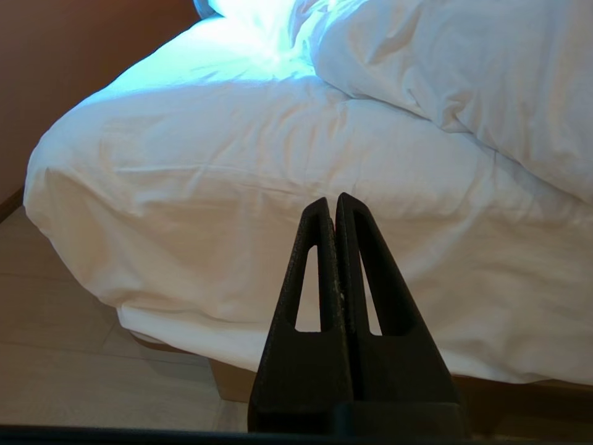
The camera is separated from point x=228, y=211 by 0.443 m.
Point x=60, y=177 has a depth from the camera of 0.465 m.
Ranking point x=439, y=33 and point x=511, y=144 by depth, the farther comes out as point x=439, y=33.
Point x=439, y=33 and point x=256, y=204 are 0.268 m apart.
